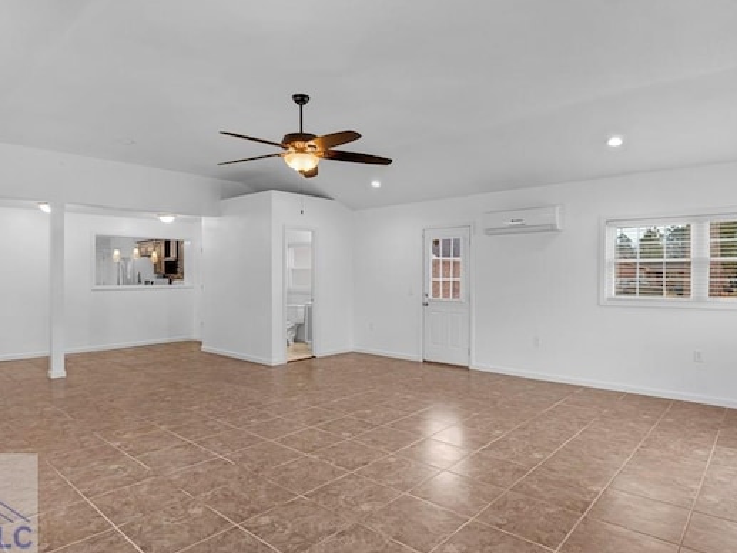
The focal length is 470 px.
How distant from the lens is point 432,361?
7283 millimetres

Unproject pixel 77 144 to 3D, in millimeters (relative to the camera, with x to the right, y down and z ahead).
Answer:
(-3448, -1563, 5586)

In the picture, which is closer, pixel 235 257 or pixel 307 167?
pixel 307 167

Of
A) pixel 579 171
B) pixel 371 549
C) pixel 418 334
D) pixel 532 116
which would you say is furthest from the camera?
pixel 418 334

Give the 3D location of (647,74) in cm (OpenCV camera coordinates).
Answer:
(210, -152, 359)

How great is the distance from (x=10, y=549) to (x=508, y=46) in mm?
4053

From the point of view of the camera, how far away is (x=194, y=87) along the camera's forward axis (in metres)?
3.90

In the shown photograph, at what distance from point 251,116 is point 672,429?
4.79 metres

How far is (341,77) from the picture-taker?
3.67m

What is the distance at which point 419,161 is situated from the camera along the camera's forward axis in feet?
20.3

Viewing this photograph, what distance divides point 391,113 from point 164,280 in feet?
22.5

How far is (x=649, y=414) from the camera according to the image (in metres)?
4.64

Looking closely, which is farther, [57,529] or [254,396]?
[254,396]

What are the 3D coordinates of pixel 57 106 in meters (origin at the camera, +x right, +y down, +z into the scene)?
(-2.84, -1.56, 4.31)

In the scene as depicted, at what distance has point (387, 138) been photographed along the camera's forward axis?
5321 mm

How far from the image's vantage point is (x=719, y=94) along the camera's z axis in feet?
12.8

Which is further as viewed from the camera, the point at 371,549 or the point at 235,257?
the point at 235,257

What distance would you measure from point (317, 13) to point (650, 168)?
13.8 feet

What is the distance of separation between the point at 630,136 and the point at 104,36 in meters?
4.59

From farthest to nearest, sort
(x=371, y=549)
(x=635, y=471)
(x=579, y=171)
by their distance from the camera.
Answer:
(x=579, y=171), (x=635, y=471), (x=371, y=549)

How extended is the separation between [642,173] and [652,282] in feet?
4.11

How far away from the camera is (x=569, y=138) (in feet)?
16.3

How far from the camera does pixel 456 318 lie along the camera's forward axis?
6996mm
